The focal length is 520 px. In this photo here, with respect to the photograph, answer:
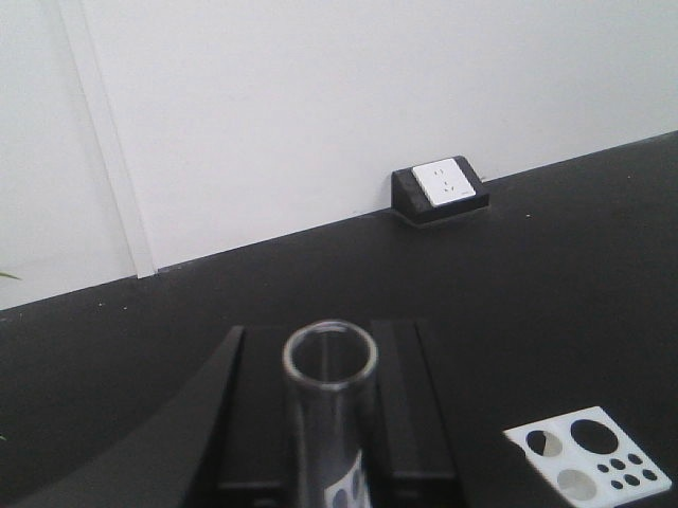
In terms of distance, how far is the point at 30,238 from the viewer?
27.84 inches

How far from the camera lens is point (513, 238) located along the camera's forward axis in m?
0.805

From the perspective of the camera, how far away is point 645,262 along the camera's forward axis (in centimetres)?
71.8

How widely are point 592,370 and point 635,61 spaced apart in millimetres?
756

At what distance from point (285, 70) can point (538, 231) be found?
0.458 metres

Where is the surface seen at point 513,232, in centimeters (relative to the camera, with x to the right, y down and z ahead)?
(28.9, 0.1, 82.2)

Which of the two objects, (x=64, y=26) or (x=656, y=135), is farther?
(x=656, y=135)

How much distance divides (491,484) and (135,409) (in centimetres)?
55.0

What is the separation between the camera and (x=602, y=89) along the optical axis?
3.377 feet

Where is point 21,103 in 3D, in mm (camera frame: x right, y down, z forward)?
(-373, -157, 640)

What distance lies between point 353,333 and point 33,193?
70.9cm

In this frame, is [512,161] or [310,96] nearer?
[310,96]

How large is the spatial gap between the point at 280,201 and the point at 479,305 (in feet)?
1.157

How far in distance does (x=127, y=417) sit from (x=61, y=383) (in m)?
0.108

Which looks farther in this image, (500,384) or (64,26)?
(64,26)

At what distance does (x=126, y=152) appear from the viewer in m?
0.714

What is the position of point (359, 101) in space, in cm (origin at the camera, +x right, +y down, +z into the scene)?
(4.9, -20.7, 82.7)

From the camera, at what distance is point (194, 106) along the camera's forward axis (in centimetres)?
72.7

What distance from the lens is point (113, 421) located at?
53.7cm

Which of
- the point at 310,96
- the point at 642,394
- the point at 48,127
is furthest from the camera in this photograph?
the point at 310,96

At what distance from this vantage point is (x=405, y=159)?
35.70 inches

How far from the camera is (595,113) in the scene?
1049mm

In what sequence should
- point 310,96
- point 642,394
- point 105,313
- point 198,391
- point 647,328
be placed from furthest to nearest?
point 310,96
point 105,313
point 647,328
point 642,394
point 198,391
